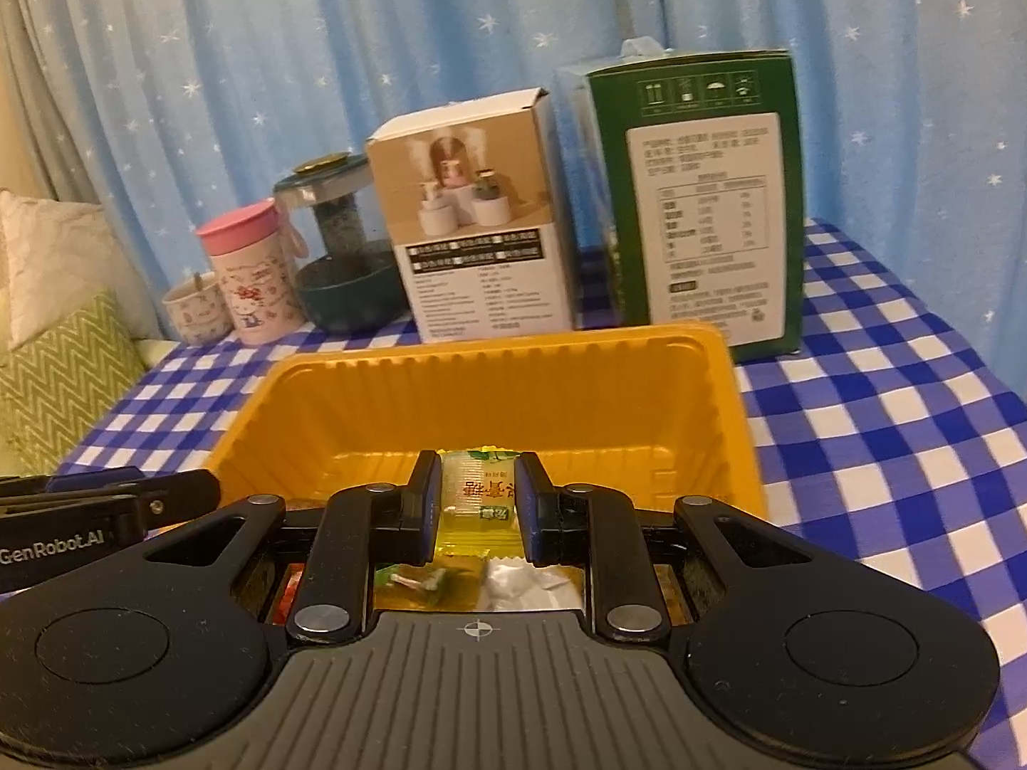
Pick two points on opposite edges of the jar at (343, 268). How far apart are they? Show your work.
Actual size ~ 17.1 cm
Endpoints: (313, 160), (361, 331)
Apparent size = sqrt((361 - 313)**2 + (331 - 160)**2) = 178 px
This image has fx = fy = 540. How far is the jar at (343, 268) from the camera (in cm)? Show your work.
Depth = focal length * actual size / apparent size = 540 * 17.1 / 178 = 51.9 cm
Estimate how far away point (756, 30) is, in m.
0.42
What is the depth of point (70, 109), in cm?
94.6
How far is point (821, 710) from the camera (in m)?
0.04
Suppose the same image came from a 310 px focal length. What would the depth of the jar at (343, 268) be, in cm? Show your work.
Depth = focal length * actual size / apparent size = 310 * 17.1 / 178 = 29.8 cm
